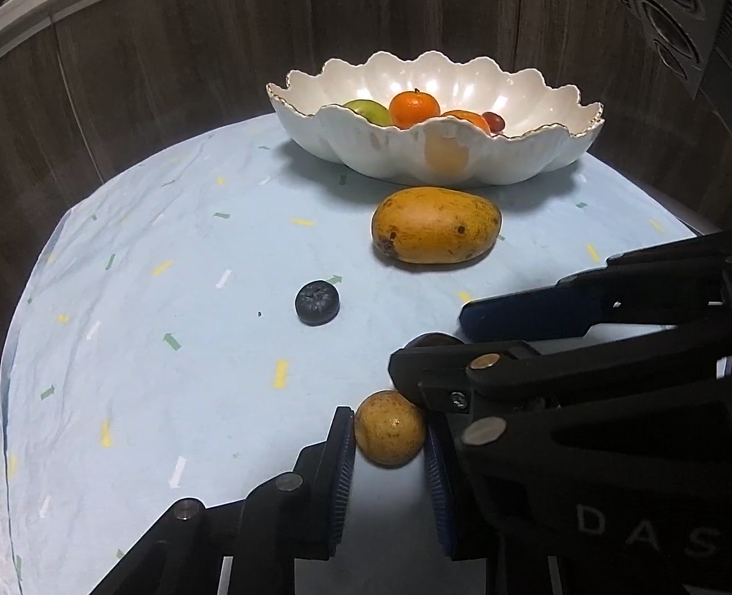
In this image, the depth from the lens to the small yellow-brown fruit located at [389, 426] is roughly 10.1 centimeters.
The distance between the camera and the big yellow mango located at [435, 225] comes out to 16.4 centimeters.
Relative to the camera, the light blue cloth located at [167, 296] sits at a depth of 18.3 centimeters.
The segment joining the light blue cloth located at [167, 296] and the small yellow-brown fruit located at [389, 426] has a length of 15.6 centimeters.
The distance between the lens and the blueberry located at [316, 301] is 16.0 centimeters.
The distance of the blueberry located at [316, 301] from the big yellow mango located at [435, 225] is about 6.7 centimeters.
